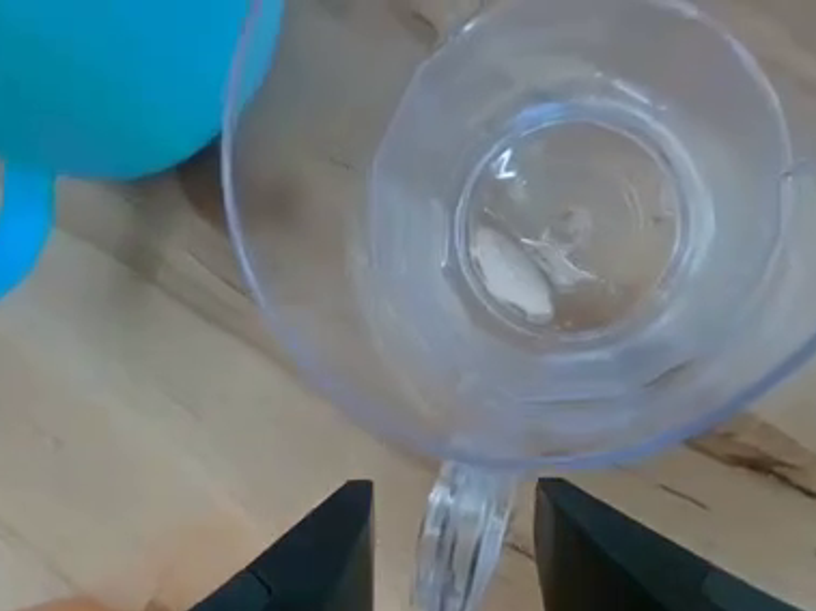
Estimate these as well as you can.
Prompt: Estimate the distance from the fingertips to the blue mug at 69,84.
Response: 10 cm

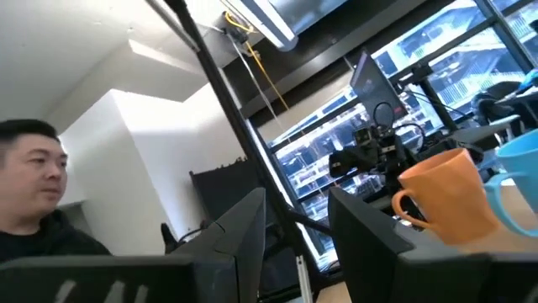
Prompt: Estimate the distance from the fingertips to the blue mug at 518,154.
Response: 24 cm

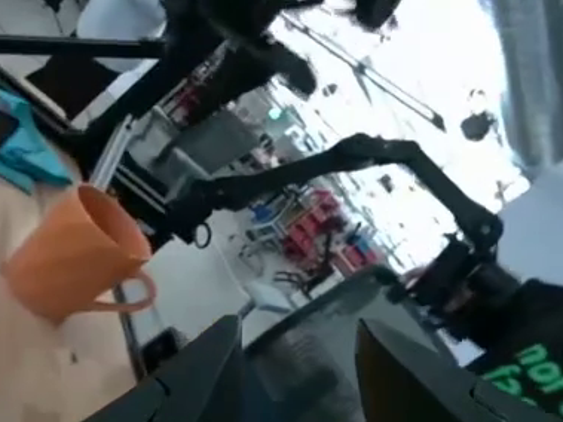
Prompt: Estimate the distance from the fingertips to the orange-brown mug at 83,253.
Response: 32 cm

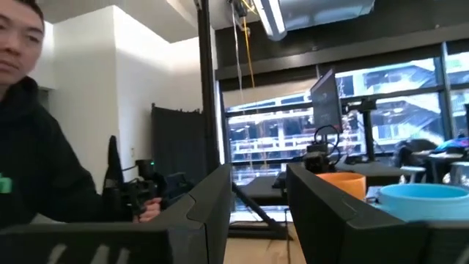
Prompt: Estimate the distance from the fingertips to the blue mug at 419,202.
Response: 23 cm

